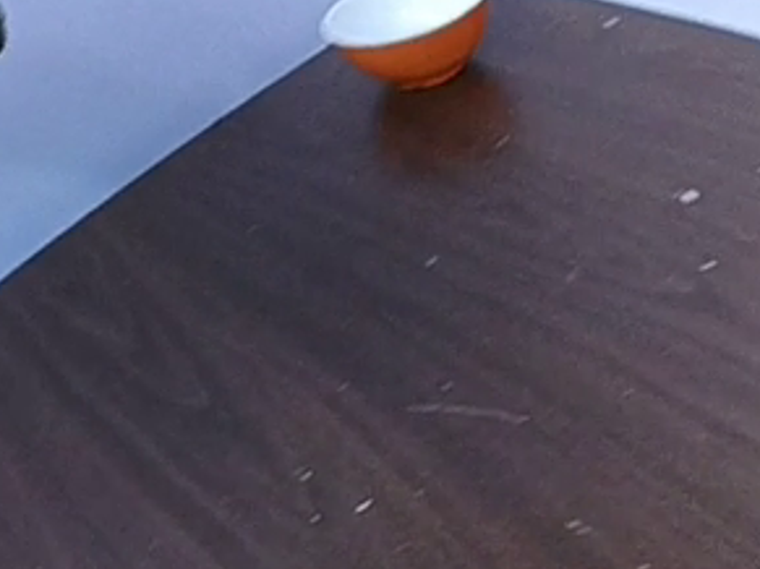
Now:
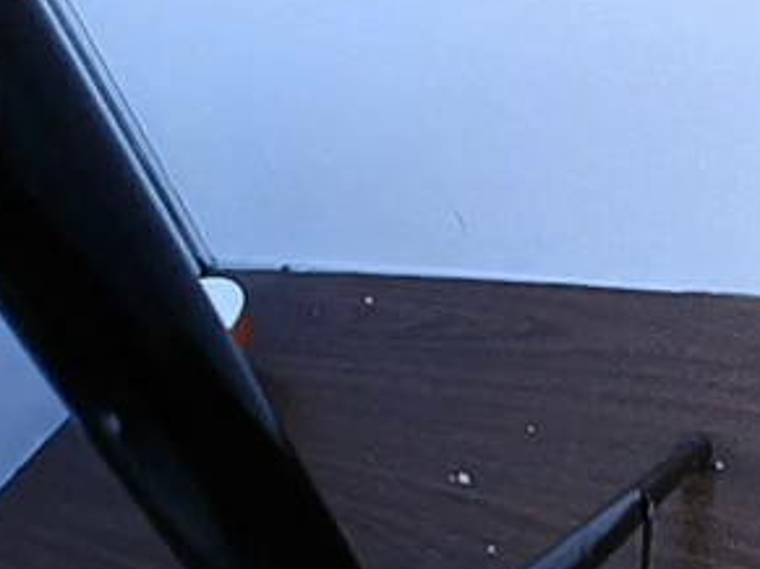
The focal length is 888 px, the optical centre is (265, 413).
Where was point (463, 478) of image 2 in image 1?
[689, 196]
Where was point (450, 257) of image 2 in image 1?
[701, 1]
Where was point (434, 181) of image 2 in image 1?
out of view
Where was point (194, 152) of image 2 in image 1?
out of view
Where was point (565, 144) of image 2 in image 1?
out of view
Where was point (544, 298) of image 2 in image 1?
out of view
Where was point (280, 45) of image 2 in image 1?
out of view
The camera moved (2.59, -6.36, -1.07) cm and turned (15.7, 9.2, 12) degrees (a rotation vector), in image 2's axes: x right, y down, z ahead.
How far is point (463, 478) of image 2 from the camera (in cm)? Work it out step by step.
In image 1: (689, 196)
Lens distortion: too large to triangulate
Estimated depth ≈ 47.3 cm
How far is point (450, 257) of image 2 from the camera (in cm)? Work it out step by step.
In image 1: (701, 1)
Lens distortion: too large to triangulate
Estimated depth ≈ 63.4 cm
